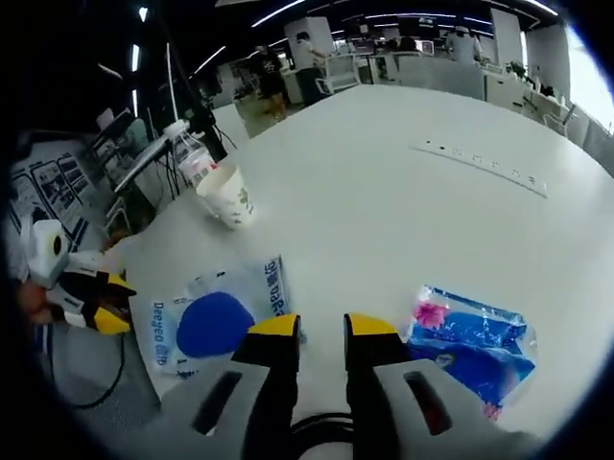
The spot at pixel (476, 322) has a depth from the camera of twelve centimetres.
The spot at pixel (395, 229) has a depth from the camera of twenty-two centimetres.
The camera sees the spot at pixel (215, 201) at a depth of twenty-three centimetres.
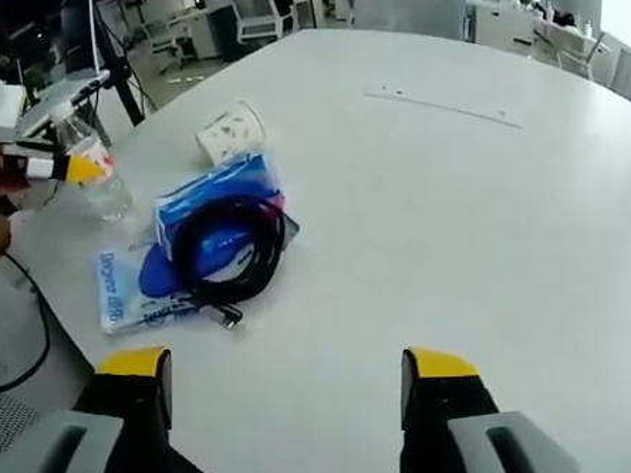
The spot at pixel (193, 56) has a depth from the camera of three hundred forty-eight centimetres.
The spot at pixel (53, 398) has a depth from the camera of eighteen centimetres.
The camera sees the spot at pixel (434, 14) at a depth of eighty-three centimetres.
